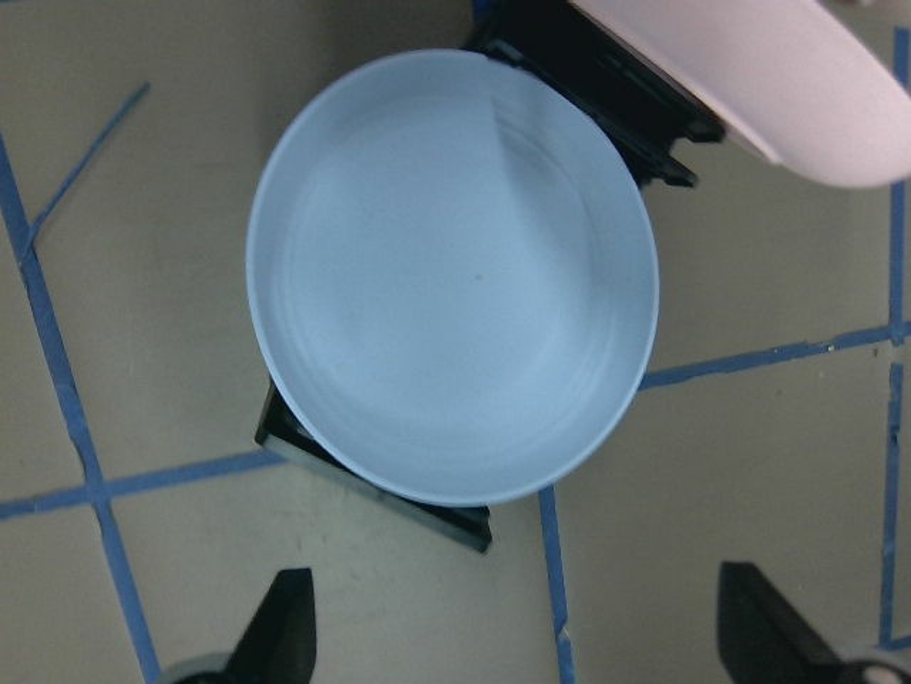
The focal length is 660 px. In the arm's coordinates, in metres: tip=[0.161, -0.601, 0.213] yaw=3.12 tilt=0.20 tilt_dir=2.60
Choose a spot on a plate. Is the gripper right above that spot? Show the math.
Plate: pixel (453, 264)
Where the gripper would land: (422, 381)
Offset right in the picture ≈ 0.019 m
Offset up in the picture ≈ 0.059 m
Picture right, in the arm's axes = (cos(yaw), sin(yaw)) = (cos(3.12), sin(3.12)) = (-1.000, 0.022)
Picture up, in the arm's axes = (-sin(yaw), cos(yaw)) = (-0.022, -1.000)
Move = offset right × picture right + offset up × picture up = 0.019 × (-1.000, 0.022) + 0.059 × (-0.022, -1.000) = (-0.020, -0.059) m
Goal = tip + move = (0.161, -0.601) + (-0.020, -0.059) = (0.141, -0.660) m
Length of the move = √((-0.020)² + (-0.059)²) = 0.062 m
Lined up (within 0.02 m)? 0.062 ≥ 0.02, so no
